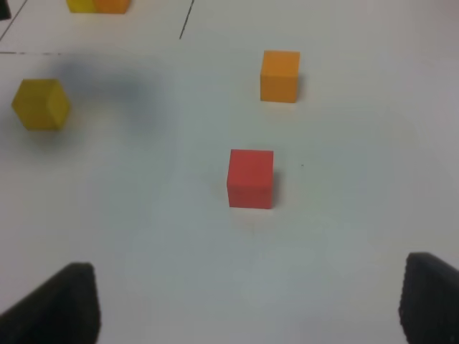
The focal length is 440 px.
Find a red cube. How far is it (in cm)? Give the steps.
Position in the image: (250, 180)
Endpoints: (248, 208), (252, 150)
Size in pixels = √((252 − 248)² + (208 − 150)²) = 58 px
Physical size ≈ 5.5 cm
Distance from the camera = focal length × physical size ÷ size in pixels = 440 × 5.5 ÷ 58 = 41.7 cm
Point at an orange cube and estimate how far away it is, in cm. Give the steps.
Position in the image: (280, 75)
Endpoints: (278, 101), (280, 51)
Size in pixels = √((280 − 278)² + (101 − 51)²) = 50 px
Physical size ≈ 5.6 cm
Distance from the camera = focal length × physical size ÷ size in pixels = 440 × 5.6 ÷ 50 = 49.3 cm
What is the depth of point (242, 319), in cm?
34.8
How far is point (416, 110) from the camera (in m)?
0.49
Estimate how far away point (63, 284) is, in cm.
10.1
